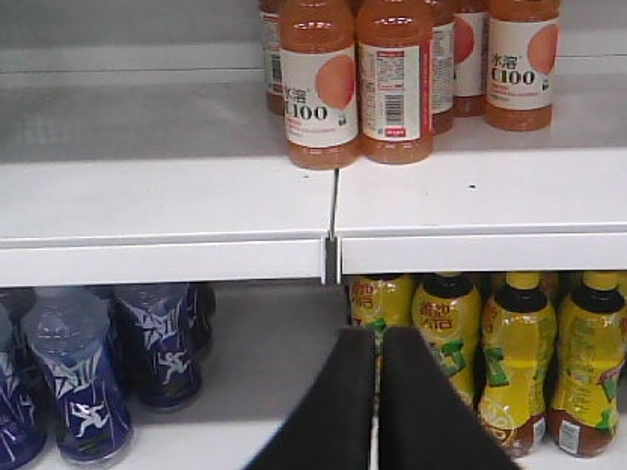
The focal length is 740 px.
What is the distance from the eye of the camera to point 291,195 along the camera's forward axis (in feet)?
1.982

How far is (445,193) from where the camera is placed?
0.589 metres

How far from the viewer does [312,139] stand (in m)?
0.628

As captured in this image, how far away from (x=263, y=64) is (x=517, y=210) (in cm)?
39.4

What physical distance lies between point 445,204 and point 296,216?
4.58 inches

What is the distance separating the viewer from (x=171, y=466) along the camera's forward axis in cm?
76.6

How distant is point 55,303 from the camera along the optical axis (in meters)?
0.688

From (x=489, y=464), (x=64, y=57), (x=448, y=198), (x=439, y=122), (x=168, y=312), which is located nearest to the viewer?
(x=489, y=464)

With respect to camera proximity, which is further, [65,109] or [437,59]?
[65,109]

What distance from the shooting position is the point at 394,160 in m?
0.638

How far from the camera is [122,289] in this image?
74.8 centimetres

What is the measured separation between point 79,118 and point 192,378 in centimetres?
30.1

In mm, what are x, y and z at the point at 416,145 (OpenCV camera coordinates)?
(88, -77, 635)

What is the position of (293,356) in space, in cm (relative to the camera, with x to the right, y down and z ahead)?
(-2.4, 14.3, 89.4)

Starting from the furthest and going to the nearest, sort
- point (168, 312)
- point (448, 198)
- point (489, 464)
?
point (168, 312), point (448, 198), point (489, 464)

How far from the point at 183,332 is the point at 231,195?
0.826ft

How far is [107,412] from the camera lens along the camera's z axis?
2.456 ft

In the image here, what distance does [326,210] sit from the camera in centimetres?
57.9

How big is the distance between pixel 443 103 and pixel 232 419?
401 mm

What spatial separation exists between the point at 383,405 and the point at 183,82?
0.794 metres

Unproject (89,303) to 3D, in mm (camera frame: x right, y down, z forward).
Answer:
(-202, 62, 706)

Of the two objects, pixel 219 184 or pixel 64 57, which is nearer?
pixel 219 184

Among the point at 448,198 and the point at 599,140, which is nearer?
the point at 448,198
